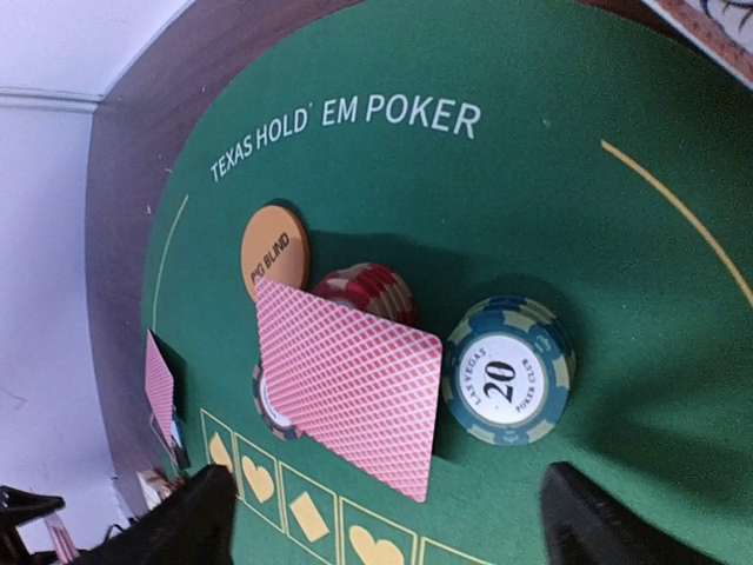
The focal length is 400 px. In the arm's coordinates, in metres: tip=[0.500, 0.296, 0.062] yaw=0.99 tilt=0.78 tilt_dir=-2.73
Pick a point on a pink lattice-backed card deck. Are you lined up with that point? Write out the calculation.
Pink lattice-backed card deck: pixel (351, 373)
Going straight down, the gripper lands at: (467, 440)
Offset right in the image ≈ -0.032 m
Offset up in the image ≈ 0.023 m
Image right, in the arm's axes = (cos(yaw), sin(yaw)) = (cos(0.99), sin(0.99)) = (0.549, 0.836)
Image up, in the arm's axes = (-sin(yaw), cos(yaw)) = (-0.836, 0.549)
Move = offset right · image right + offset up · image up = -0.032 · (0.549, 0.836) + 0.023 · (-0.836, 0.549) = (-0.037, -0.014) m
Goal = tip + move = (0.500, 0.296) + (-0.037, -0.014) = (0.463, 0.282) m
Distance to move = √((-0.037)² + (-0.014)²) = 0.040 m
Lined up (within 0.02 m)? 0.040 ≥ 0.02, so no
